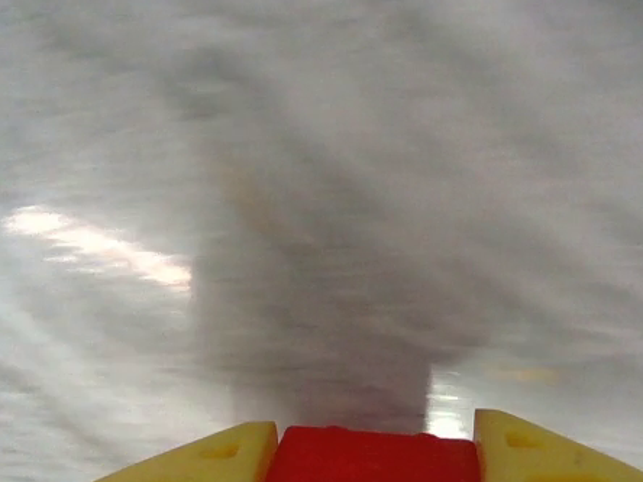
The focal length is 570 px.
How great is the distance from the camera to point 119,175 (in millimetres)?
95

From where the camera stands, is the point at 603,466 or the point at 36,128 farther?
the point at 36,128

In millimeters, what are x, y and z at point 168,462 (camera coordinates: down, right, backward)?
(30, -20, -77)

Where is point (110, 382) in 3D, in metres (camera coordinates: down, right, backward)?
(0.026, -0.039, -0.108)

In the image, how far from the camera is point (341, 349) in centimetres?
10.5

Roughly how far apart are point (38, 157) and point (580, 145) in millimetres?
89

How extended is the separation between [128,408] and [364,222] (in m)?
0.06

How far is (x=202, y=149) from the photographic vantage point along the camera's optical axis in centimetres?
9.4

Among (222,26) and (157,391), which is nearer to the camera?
(222,26)

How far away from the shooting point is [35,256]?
10.0cm

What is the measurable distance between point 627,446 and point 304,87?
9.6cm

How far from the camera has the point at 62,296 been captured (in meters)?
0.10

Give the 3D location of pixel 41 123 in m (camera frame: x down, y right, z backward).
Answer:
(-0.019, -0.044, -0.093)

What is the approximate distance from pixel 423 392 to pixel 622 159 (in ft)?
0.18

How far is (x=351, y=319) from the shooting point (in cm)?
10.3

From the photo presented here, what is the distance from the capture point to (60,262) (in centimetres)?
10.0

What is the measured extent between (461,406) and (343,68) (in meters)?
0.07

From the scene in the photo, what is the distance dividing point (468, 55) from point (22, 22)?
2.70 inches

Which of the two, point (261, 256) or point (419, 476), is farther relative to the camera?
point (261, 256)

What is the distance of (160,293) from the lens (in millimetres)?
102

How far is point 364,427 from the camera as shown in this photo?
11.1cm
